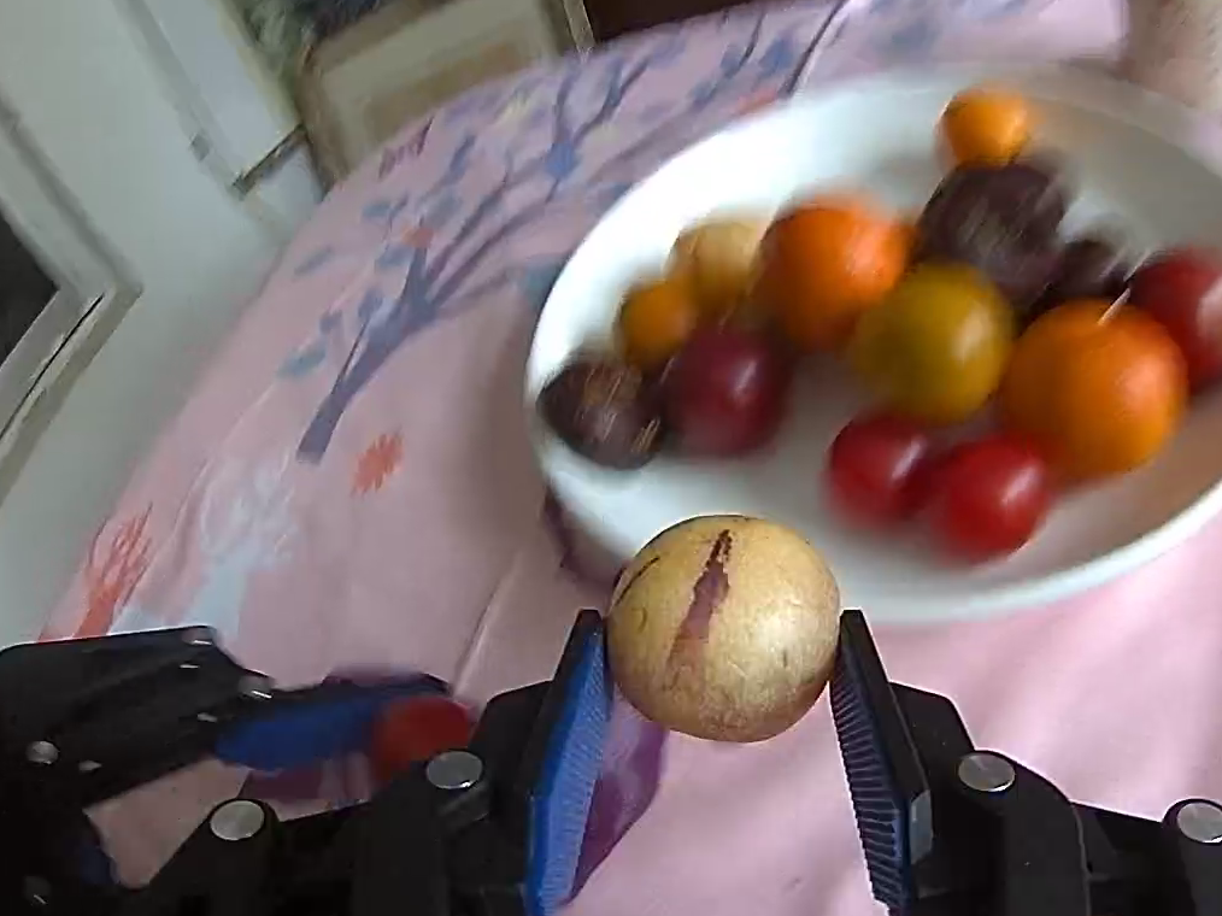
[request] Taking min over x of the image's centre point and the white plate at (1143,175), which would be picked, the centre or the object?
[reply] the centre
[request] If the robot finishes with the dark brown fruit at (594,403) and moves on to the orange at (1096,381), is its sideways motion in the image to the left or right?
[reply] right
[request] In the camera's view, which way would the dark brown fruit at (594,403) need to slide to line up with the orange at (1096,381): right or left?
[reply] right
